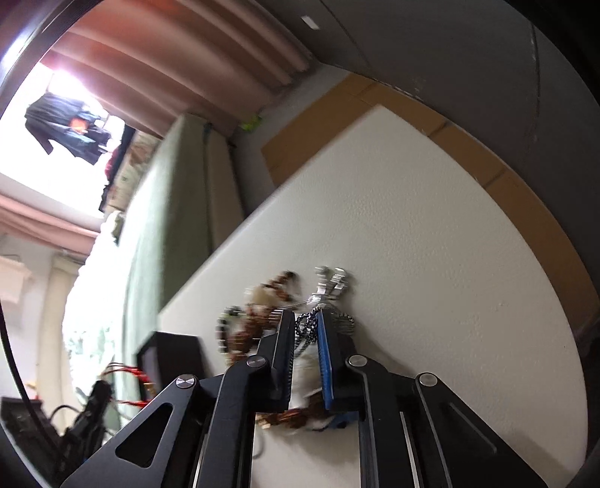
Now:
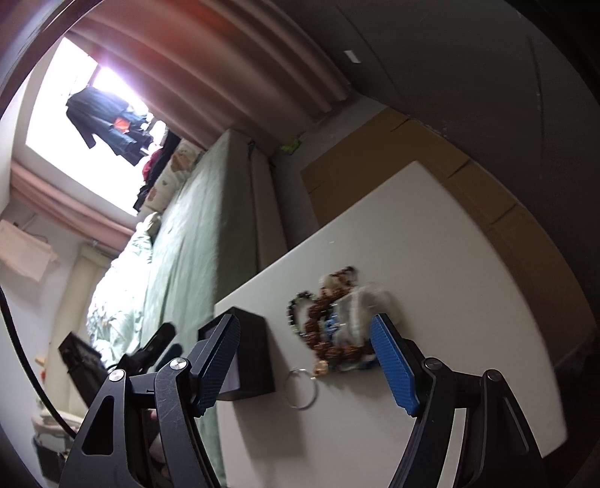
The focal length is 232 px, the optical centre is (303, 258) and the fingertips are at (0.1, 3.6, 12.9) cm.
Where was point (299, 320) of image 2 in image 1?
[232, 346]
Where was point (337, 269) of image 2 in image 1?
[272, 275]
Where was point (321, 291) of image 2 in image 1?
[249, 309]
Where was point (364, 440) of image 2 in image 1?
out of view
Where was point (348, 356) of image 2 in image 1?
[289, 419]
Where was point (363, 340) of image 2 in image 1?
[307, 400]
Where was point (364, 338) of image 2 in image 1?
[305, 398]
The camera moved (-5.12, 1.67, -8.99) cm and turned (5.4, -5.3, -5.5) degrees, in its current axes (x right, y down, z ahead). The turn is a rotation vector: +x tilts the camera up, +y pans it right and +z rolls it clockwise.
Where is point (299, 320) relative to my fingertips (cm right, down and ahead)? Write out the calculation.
Match in image 1: (232, 346)
Lens distortion: too large to triangulate
Depth ≈ 28.6 cm
Right of the camera ≈ -0.4 cm
Down from the camera ≈ 7.9 cm
Offset = (right, down, depth) - fingertips = (-0.4, 7.9, 28.6) - (0.1, 3.6, 12.9) = (-0.5, 4.3, 15.7) cm
Between the fingers? no
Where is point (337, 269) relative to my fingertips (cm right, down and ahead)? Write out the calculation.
Match in image 1: (272, 275)
Lens distortion: small
With the camera's turn undone = (272, 275) rotated by (-5.4, 5.3, 5.5) degrees = (291, 295)
Parallax in x = 291 - 337 = -46 px
Pixels from centre = 291 - 303 = -12 px
Depth = (focal length · move right - pixels from centre · move ahead) / parallax = (232 · (-5.12) - (-12) · (-8.99)) / (-46) = (-1187.84 - 107.88) / (-46) = -1295.72 / (-46) = 28.2 cm
Right of the camera = (x - centre x) · depth / focal length = (337 - 303) · 28.2 / 232 = 4.1 cm
Down from the camera = (y - centre y) · depth / focal length = (269 - 258) · 28.2 / 232 = 1.3 cm
Offset = (right, down, depth) - fingertips = (4.1, 1.3, 28.2) - (0.1, 3.6, 12.9) = (4.0, -2.3, 15.3) cm
Between the fingers? no
